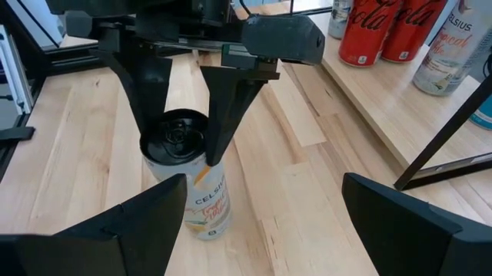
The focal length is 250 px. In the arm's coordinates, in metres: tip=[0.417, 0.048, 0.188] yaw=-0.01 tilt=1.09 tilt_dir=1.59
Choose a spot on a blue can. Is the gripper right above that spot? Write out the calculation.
Blue can: pixel (480, 118)
Going straight down, the gripper lands: below the image
Gap right in the image ≈ 0.287 m
Gap up in the image ≈ 0.171 m
Image right, in the arm's axes = (cos(yaw), sin(yaw)) = (cos(-0.01), sin(-0.01)) = (1.000, -0.010)
Image up, in the arm's axes = (-sin(yaw), cos(yaw)) = (0.010, 1.000)
Move = gap right * image right + gap up * image up = 0.287 * (1.000, -0.010) + 0.171 * (0.010, 1.000) = (0.289, 0.168) m
Target = tip + move = (0.417, 0.048) + (0.289, 0.168) = (0.706, 0.216) m
Distance to move = sqrt(0.289^2 + 0.168^2) = 0.334 m
Lined up (within 0.02 m)? 0.334 >= 0.02, so no
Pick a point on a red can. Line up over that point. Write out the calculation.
Red can: pixel (371, 18)
Going straight down, the gripper lands: below the image
Gap right in the image ≈ 0.167 m
Gap up in the image ≈ 0.300 m
Image right, in the arm's axes = (cos(yaw), sin(yaw)) = (cos(-0.01), sin(-0.01)) = (1.000, -0.010)
Image up, in the arm's axes = (-sin(yaw), cos(yaw)) = (0.010, 1.000)
Move = gap right * image right + gap up * image up = 0.167 * (1.000, -0.010) + 0.300 * (0.010, 1.000) = (0.170, 0.298) m
Target = tip + move = (0.417, 0.048) + (0.170, 0.298) = (0.587, 0.346) m
Distance to move = sqrt(0.170^2 + 0.298^2) = 0.343 m
Lined up to begin with (within 0.02 m)? 0.343 >= 0.02, so no
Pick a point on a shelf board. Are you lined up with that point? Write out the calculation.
Shelf board: pixel (405, 114)
Going straight down, the gripper lands: below the image
Gap right in the image ≈ 0.206 m
Gap up in the image ≈ 0.194 m
Image right, in the arm's axes = (cos(yaw), sin(yaw)) = (cos(-0.01), sin(-0.01)) = (1.000, -0.010)
Image up, in the arm's axes = (-sin(yaw), cos(yaw)) = (0.010, 1.000)
Move = gap right * image right + gap up * image up = 0.206 * (1.000, -0.010) + 0.194 * (0.010, 1.000) = (0.208, 0.192) m
Target = tip + move = (0.417, 0.048) + (0.208, 0.192) = (0.625, 0.240) m
Distance to move = sqrt(0.208^2 + 0.192^2) = 0.283 m
Lined up (within 0.02 m)? 0.283 >= 0.02, so no
